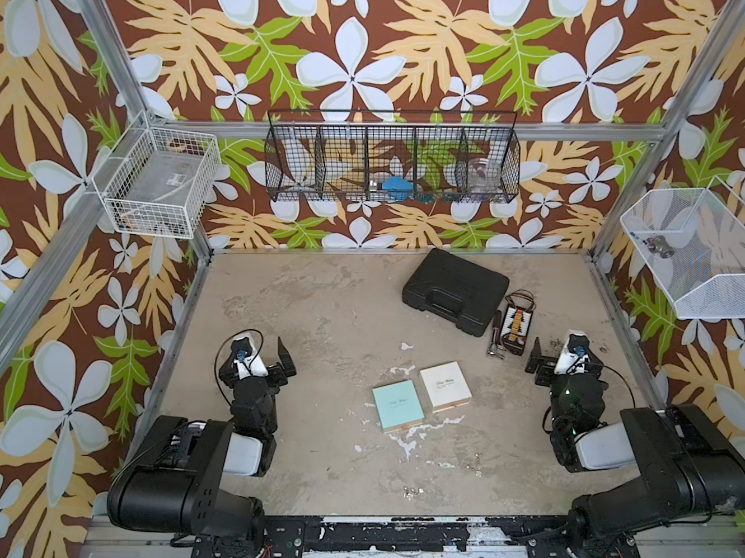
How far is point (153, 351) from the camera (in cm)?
101.4
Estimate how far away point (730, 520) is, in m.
0.790
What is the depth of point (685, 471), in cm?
45.3
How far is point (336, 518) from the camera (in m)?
0.797
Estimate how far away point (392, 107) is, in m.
0.923
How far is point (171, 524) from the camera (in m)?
0.433
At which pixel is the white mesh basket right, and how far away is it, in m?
(713, 258), 0.828 m
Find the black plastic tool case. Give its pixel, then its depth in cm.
(466, 293), 106.3 cm
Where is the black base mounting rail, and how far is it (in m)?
(253, 539), 0.670 m
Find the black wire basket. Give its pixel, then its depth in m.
(350, 157), 0.994 m
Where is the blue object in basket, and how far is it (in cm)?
(397, 188), 95.6 cm
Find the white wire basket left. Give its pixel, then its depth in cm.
(157, 183), 86.3 cm
